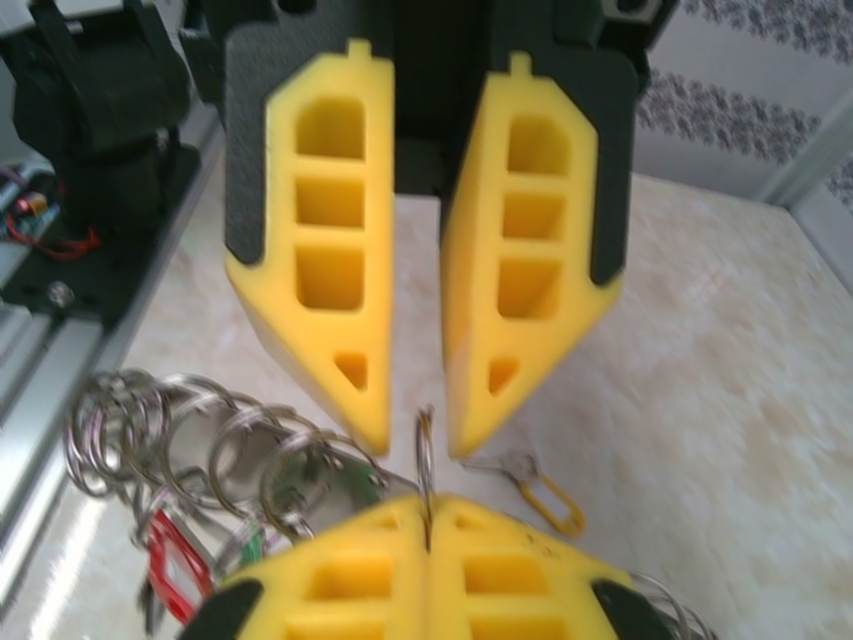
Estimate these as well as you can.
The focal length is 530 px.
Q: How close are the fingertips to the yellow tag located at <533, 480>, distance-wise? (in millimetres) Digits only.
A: 263
